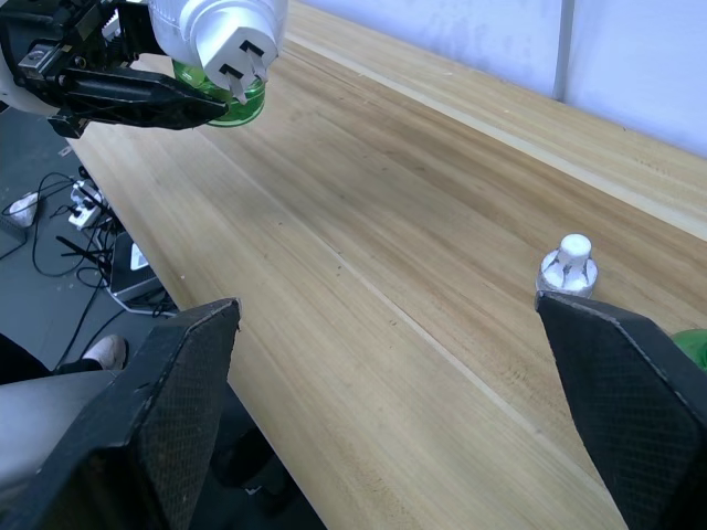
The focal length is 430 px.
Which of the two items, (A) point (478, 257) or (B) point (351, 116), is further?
(B) point (351, 116)

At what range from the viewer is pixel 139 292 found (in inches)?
45.64

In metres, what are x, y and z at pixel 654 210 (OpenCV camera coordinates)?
(0.195, -0.033, 0.279)

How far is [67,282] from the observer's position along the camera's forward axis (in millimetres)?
1293

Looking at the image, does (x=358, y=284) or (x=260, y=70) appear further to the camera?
(x=358, y=284)

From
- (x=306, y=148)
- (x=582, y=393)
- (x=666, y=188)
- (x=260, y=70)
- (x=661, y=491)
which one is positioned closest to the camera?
(x=661, y=491)

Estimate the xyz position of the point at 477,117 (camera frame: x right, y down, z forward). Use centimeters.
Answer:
(10.3, -12.1, 36.1)

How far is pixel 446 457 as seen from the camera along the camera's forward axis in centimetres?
23.0

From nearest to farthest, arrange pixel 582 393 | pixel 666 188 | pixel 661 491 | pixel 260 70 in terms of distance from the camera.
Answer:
pixel 661 491, pixel 582 393, pixel 260 70, pixel 666 188

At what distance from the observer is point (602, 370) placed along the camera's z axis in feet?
0.25

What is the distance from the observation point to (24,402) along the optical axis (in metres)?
0.32

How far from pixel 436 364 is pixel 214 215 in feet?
0.74

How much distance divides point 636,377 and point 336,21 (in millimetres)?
527

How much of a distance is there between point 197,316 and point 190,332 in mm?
11

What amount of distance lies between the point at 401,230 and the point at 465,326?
87 millimetres

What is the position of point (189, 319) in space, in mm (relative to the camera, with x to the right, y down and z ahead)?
(-32, 11, 84)

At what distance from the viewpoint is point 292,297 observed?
1.008ft

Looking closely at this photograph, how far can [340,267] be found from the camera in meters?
0.31

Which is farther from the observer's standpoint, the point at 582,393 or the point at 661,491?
the point at 582,393

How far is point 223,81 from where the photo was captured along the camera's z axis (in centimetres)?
19.7

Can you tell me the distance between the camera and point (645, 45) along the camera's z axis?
0.954ft

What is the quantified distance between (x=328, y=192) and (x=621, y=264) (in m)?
0.21

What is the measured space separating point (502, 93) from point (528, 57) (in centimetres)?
3.8
